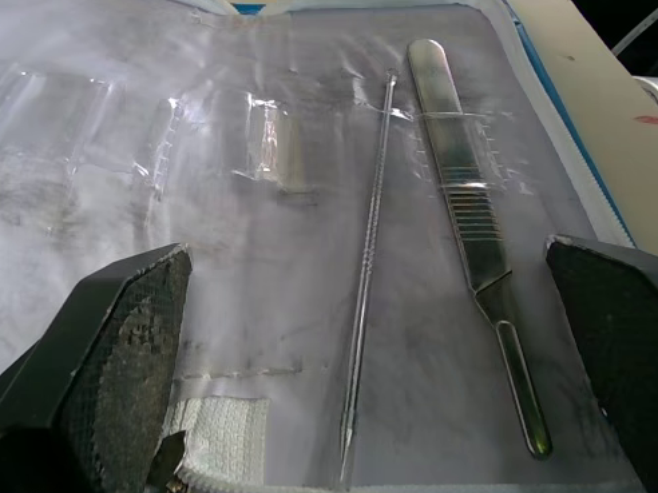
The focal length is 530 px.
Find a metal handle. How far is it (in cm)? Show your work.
Location: (528, 409)
Edges: (503, 320), (543, 457)
Apparent span = √((543 − 503)² + (457 − 320)²) = 143 px
Physical span ≈ 2.3 cm
Distance from the camera = focal length × physical span / apparent span = 530 × 2.3 / 143 = 8.5 cm
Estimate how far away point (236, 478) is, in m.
0.074
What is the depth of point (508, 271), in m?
0.099
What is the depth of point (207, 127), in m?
0.129
